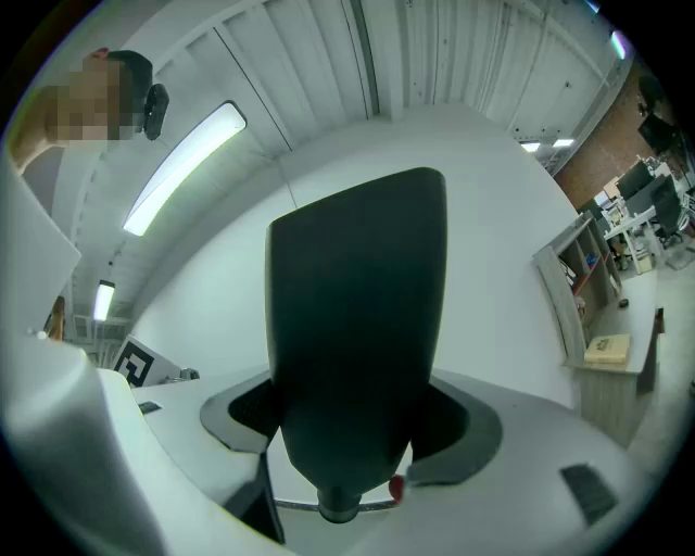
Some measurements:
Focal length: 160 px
1. I'm trying to figure out if the point at (465, 294) or the point near (358, 327) is closer to the camera. Which?
point near (358, 327)
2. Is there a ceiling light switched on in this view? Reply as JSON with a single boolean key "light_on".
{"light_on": true}
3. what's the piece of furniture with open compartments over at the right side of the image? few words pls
a shelf unit on a desk
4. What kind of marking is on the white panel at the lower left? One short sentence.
It has a black-and-white square pattern that looks like a fiducial marker.
